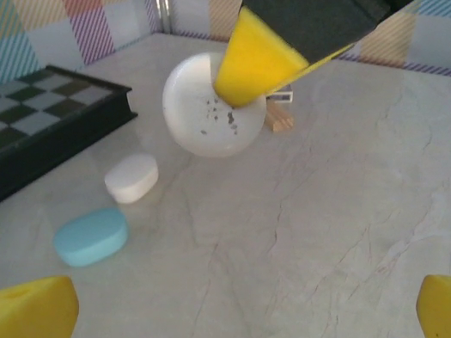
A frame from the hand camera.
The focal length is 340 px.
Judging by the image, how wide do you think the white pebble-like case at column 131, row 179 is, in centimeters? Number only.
5.7

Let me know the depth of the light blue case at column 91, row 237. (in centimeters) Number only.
27.6

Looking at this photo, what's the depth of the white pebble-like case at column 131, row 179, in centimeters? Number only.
33.1

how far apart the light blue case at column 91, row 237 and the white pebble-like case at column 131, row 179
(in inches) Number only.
2.9

